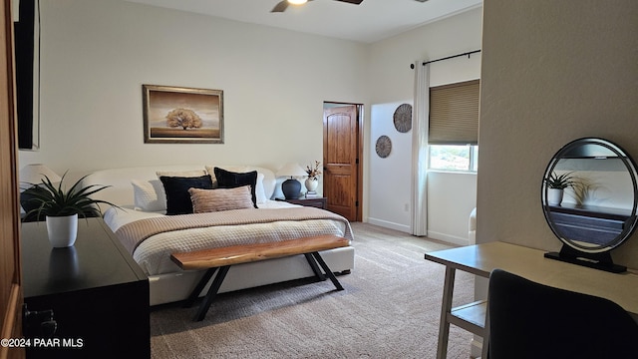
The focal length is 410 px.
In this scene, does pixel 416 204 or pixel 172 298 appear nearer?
pixel 172 298

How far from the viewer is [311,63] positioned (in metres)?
6.18

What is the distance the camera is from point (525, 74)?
7.25 ft

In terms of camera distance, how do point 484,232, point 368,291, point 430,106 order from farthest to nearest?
point 430,106 → point 368,291 → point 484,232

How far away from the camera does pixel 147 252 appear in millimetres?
3055

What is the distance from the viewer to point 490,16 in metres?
2.37

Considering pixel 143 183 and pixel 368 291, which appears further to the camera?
pixel 143 183

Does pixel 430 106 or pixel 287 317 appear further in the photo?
pixel 430 106

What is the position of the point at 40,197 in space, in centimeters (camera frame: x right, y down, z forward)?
(-117, 8, 171)

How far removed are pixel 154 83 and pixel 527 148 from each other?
4.36 m

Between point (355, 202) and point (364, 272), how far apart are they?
279 centimetres

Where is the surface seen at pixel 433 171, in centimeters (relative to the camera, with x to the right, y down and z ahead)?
(159, -12, 568)

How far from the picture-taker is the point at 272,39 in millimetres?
5824

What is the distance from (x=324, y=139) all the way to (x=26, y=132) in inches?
237

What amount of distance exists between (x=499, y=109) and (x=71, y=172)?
14.8 ft

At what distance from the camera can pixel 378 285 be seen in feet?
12.4

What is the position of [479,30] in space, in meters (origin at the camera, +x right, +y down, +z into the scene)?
(1.94, -1.80, 4.91)

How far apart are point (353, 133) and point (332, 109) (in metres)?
0.69

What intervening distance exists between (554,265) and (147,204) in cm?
387

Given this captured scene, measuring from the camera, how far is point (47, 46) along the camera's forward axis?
4.43 meters

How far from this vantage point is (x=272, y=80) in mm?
5867

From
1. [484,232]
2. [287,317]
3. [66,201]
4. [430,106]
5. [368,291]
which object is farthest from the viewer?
[430,106]

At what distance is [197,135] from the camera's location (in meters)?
5.34
